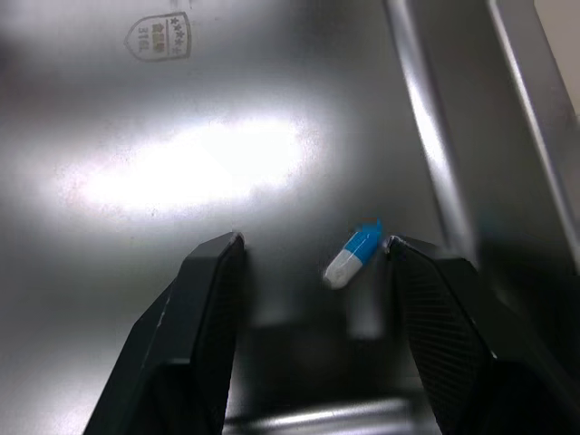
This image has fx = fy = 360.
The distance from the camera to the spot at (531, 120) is 0.080 meters.
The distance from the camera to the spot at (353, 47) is 0.115 meters.
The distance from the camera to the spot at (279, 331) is 0.097 meters.
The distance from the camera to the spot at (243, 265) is 0.103 meters.
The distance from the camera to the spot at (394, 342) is 0.096 meters.
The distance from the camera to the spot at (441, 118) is 0.109 meters.
